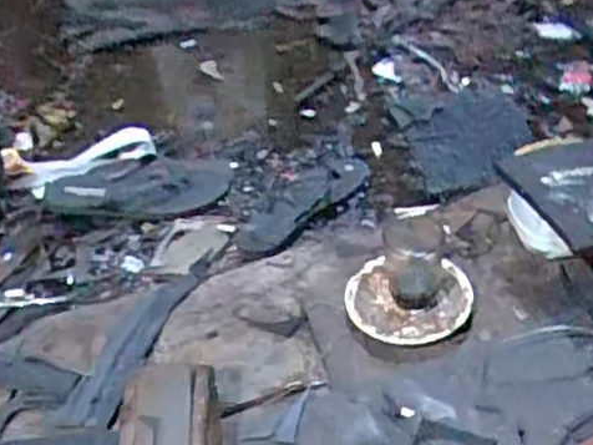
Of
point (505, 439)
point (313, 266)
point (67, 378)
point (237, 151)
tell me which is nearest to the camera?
point (505, 439)

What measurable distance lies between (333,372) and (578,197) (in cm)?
31.8

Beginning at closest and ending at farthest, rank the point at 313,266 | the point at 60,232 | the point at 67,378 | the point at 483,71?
1. the point at 67,378
2. the point at 313,266
3. the point at 60,232
4. the point at 483,71

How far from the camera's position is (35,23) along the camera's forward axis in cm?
151.3

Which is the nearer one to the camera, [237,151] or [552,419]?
[552,419]

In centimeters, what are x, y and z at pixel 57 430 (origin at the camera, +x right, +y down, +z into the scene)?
(-23.4, 20.4, 77.4)

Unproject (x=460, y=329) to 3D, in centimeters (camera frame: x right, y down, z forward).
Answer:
(17.4, 11.4, 81.7)

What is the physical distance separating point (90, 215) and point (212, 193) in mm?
164

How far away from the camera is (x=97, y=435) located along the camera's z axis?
75.5 centimetres

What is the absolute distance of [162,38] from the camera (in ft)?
4.60

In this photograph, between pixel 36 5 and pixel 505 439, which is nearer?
pixel 505 439

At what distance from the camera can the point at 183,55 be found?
4.878ft

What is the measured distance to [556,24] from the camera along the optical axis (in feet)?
4.79

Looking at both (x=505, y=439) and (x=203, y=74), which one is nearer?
(x=505, y=439)

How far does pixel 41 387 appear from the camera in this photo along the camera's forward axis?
821 mm

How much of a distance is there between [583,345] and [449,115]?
0.59 m

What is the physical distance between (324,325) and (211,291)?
0.16 metres

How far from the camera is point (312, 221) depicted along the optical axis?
1.03 metres

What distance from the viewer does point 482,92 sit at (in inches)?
50.94

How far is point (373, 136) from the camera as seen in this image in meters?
1.18

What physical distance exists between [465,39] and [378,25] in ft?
0.55

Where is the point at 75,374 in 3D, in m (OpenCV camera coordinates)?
(-0.230, 0.159, 0.823)

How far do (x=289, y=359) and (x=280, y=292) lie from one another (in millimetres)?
104
